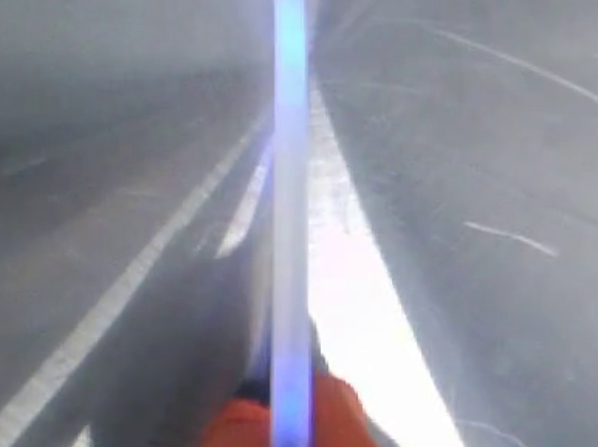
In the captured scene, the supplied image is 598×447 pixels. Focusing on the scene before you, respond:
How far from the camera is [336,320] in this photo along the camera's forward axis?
0.491 ft

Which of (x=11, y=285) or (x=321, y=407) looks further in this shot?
(x=11, y=285)

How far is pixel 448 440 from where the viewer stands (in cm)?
14.8

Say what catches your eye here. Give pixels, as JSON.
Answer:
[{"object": "stick", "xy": [290, 206]}]

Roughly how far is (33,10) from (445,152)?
0.088 meters

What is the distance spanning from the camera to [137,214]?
0.149m

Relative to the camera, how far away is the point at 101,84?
152mm

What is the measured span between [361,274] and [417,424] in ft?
0.101

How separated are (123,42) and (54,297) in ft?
0.172

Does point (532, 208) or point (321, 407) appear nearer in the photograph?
point (321, 407)

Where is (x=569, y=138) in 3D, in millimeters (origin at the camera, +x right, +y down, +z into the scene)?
(56, -18, 160)

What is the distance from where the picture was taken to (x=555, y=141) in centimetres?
16.0

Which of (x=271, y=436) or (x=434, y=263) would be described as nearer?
(x=271, y=436)

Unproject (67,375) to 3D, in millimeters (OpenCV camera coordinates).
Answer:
(-43, 28, 142)

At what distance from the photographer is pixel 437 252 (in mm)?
154

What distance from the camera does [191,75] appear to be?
15.5 centimetres

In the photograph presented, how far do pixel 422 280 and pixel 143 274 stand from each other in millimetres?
55

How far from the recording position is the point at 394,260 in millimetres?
153
